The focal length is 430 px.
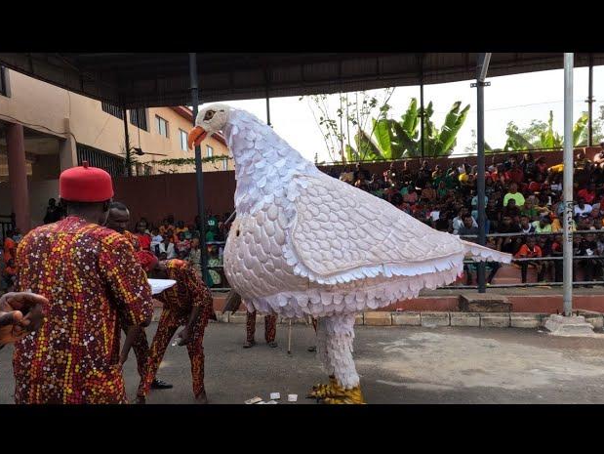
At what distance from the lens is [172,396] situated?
3.66 m

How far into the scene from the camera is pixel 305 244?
2465mm

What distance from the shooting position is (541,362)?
4105 millimetres

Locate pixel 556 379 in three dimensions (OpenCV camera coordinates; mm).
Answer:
(2188, 1308, 3710)

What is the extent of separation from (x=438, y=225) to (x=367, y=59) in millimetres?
4171

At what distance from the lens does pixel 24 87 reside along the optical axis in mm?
9518

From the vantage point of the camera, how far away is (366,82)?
33.0 ft

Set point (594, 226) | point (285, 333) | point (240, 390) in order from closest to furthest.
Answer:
point (240, 390)
point (285, 333)
point (594, 226)

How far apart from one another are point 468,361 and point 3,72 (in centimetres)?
1032

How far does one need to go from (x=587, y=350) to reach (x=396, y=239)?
3196mm

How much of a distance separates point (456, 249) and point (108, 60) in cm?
856

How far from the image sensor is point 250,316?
5002 millimetres

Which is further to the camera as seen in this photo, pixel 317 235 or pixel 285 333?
pixel 285 333

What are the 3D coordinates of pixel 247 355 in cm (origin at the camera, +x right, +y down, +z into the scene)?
(-60, 141, 469)

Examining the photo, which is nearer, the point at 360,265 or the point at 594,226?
the point at 360,265

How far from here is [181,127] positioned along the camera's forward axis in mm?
19959

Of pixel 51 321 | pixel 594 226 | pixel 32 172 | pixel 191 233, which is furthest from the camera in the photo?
pixel 32 172

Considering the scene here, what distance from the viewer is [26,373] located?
1.56 meters

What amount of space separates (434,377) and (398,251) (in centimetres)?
186

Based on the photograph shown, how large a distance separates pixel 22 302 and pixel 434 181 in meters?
9.88

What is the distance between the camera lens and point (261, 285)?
263cm

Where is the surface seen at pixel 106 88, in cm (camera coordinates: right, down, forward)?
(-463, -328, 1014)

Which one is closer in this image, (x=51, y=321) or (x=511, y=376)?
(x=51, y=321)
